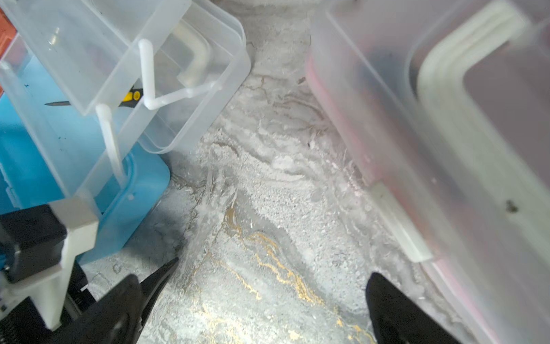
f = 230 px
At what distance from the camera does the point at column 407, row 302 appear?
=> ~85 millimeters.
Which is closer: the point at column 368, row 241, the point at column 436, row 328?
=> The point at column 436, row 328.
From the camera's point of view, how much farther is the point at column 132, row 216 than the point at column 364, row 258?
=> ~36 millimeters.
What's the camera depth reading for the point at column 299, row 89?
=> ~260 millimeters.
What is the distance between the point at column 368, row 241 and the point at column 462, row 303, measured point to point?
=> ~80 millimeters.
